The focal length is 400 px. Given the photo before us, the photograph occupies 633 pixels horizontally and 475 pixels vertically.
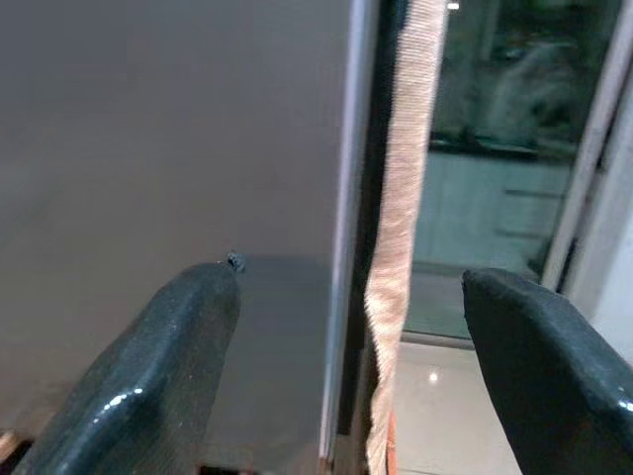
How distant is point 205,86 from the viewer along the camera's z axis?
199mm

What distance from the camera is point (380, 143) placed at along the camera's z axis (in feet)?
0.68

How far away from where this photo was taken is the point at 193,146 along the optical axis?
0.21 m

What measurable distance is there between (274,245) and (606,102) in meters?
1.26

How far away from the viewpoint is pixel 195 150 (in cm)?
21.3

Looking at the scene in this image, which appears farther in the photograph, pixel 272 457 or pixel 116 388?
pixel 272 457

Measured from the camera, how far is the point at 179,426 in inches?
2.37

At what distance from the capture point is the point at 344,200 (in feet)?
0.71

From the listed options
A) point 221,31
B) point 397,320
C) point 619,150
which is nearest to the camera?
point 221,31

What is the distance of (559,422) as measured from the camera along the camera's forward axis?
63 mm

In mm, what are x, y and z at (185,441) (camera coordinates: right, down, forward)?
(-21, 32, 63)

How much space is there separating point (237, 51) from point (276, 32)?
0.02 meters

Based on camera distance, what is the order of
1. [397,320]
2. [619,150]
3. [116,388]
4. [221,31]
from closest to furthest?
[116,388], [221,31], [397,320], [619,150]

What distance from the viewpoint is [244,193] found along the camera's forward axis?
221 millimetres

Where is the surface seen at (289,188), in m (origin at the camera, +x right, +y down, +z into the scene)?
(-0.016, -0.026, 0.217)

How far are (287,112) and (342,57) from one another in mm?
37

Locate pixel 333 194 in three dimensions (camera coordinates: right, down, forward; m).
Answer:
(0.008, -0.023, 0.216)

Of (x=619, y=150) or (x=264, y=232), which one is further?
(x=619, y=150)

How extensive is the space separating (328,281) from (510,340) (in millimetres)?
166

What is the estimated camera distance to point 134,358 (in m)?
0.06

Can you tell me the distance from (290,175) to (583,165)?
1.29 metres

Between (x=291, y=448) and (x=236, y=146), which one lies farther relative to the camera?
(x=291, y=448)

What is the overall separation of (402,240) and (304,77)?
0.330 feet
